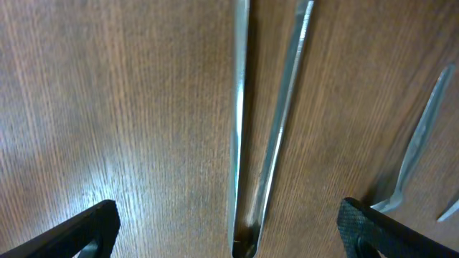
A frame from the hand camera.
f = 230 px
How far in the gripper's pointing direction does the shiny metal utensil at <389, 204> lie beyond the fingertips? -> approximately 7.1 centimeters
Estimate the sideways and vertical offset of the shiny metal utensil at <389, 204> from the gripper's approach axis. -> right: 13.1 centimeters / down: 6.6 centimeters
